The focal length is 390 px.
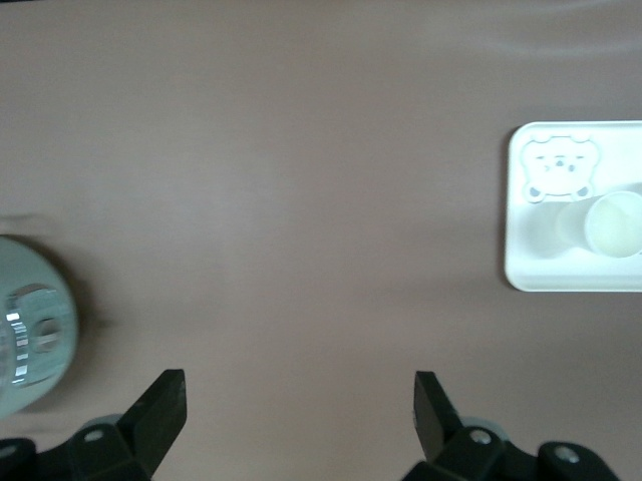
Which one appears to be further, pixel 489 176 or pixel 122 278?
pixel 122 278

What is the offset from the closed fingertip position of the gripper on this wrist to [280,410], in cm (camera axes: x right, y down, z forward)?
(-5.3, 17.6, 39.2)

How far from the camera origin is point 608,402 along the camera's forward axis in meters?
0.532

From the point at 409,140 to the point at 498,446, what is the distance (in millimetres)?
465

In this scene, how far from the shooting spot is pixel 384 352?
542mm

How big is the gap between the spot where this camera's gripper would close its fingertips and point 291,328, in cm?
38.8

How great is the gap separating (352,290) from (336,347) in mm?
84

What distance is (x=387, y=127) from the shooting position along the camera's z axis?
0.518 metres

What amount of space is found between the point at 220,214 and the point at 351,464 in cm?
40.3

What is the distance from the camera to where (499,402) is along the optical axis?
1.770 ft

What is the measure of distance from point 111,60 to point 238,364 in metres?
0.457

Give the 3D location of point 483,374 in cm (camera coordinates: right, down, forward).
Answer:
(22.1, 18.0, 53.8)

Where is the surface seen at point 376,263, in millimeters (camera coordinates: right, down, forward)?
(72, 25, 533)

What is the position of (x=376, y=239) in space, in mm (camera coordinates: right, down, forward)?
(71, -7, 531)

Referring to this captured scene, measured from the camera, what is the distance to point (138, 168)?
539 millimetres

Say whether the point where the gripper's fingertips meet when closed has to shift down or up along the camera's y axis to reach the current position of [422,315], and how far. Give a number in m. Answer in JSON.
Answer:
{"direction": "down", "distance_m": 0.035}

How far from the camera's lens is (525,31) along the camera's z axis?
50.0 cm

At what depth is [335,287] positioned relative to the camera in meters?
0.539

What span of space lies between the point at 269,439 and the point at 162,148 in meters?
0.441

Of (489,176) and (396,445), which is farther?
(396,445)

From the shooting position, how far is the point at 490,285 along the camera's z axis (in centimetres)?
52.8

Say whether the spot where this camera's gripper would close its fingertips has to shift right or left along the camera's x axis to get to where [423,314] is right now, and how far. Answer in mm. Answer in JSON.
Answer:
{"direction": "right", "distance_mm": 148}

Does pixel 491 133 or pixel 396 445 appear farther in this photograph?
pixel 396 445

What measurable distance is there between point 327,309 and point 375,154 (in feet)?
0.725

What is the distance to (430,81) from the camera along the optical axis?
0.511 meters
